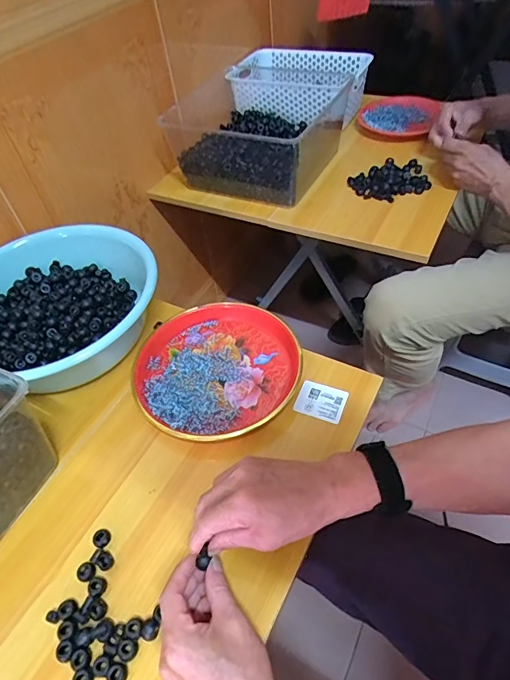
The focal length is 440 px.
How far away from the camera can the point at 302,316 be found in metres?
1.336

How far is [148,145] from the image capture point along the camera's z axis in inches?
32.28

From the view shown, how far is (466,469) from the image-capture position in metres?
0.374

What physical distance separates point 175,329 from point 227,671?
1.349 feet

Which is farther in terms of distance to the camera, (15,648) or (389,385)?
(389,385)

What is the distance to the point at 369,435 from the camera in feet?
3.348

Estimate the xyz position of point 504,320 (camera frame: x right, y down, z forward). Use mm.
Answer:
(408, -31, 718)

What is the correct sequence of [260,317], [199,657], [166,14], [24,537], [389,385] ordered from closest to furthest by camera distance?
[199,657], [24,537], [260,317], [166,14], [389,385]

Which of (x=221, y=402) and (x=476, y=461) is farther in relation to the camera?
(x=221, y=402)

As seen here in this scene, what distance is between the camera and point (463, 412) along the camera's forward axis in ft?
3.294

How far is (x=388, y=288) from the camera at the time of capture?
0.688 meters

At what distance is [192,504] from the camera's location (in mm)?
487

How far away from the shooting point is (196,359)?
595 millimetres

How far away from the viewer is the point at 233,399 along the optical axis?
55.8cm

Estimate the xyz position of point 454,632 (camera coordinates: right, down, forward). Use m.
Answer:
(0.190, 0.279, 0.419)

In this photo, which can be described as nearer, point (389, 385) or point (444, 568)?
point (444, 568)

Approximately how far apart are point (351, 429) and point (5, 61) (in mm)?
627

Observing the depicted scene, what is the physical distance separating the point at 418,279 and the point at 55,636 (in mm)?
650

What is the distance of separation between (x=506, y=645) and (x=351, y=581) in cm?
14.4

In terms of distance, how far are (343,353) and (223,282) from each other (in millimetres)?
401

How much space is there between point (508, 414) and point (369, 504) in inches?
30.83

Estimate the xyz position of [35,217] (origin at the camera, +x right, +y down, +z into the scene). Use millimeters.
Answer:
(-339, -189, 677)

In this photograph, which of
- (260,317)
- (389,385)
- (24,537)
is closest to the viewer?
(24,537)
